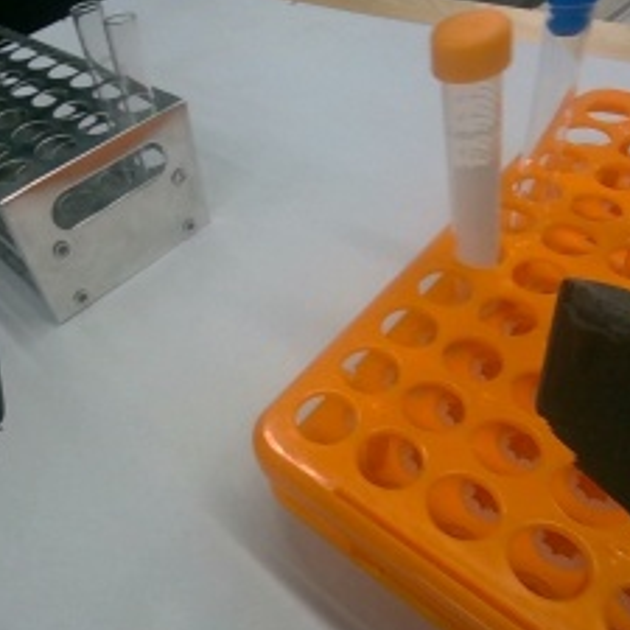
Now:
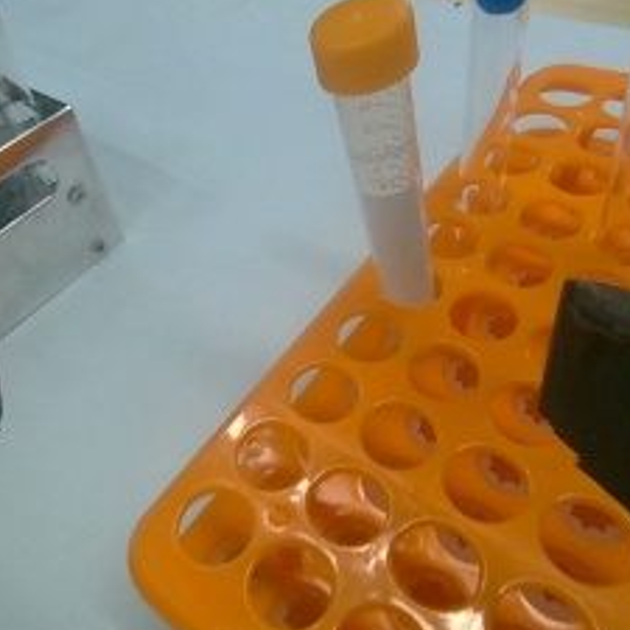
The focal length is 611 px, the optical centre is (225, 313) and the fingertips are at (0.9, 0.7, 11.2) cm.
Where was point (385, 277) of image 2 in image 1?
[463, 239]
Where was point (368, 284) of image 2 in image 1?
[444, 248]
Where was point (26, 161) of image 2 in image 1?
[144, 142]
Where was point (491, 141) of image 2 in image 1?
[547, 146]
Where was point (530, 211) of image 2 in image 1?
[578, 200]
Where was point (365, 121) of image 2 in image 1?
[461, 108]
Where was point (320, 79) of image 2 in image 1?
[433, 69]
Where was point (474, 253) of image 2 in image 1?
[529, 230]
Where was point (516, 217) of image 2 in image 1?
[567, 204]
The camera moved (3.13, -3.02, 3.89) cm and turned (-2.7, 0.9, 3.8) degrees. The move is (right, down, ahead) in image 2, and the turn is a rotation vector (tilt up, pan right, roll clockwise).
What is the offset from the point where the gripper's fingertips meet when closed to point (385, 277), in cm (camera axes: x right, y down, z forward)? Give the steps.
Same point in image 1: (463, 239)
Lens distortion: small
Corrected for the turn = (463, 239) rotated by (2.7, -0.9, -3.8) degrees = (447, 195)
Parallax in y = 195 - 277 = -82 px
Pixels from centre = 195 - 313 = -118 px
Depth = (focal length * move down - pixels from centre * move ahead) / parallax = (611 * (-3.02) - (-118) * 3.89) / (-82) = (-1845.22 - (-459.02)) / (-82) = -1386.2 / (-82) = 16.9 cm
Right of the camera = (x - centre x) * depth / focal length = (385 - 225) * 16.9 / 611 = 4.4 cm
Down from the camera = (y - centre y) * depth / focal length = (277 - 313) * 16.9 / 611 = -1.0 cm
From the fingertips = (right, down, depth) - fingertips = (4.4, -1.0, 16.9) - (0.9, 0.7, 11.2) = (3.5, -1.7, 5.7) cm
Is that point where the fingertips would close? no
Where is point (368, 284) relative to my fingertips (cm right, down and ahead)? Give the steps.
Same point in image 1: (444, 248)
Lens distortion: small
Corrected for the turn = (444, 248) rotated by (2.7, -0.9, -3.8) degrees = (429, 205)
Parallax in y = 205 - 284 = -79 px
Pixels from centre = 205 - 313 = -108 px
Depth = (focal length * move down - pixels from centre * move ahead) / parallax = (611 * (-3.02) - (-108) * 3.89) / (-79) = (-1845.22 - (-420.12)) / (-79) = -1425.1 / (-79) = 18.0 cm
Right of the camera = (x - centre x) * depth / focal length = (368 - 225) * 18.0 / 611 = 4.2 cm
Down from the camera = (y - centre y) * depth / focal length = (284 - 313) * 18.0 / 611 = -0.9 cm
From the fingertips = (right, down, depth) - fingertips = (4.2, -0.9, 18.0) - (0.9, 0.7, 11.2) = (3.3, -1.6, 6.8) cm
Is that point where the fingertips would close? no
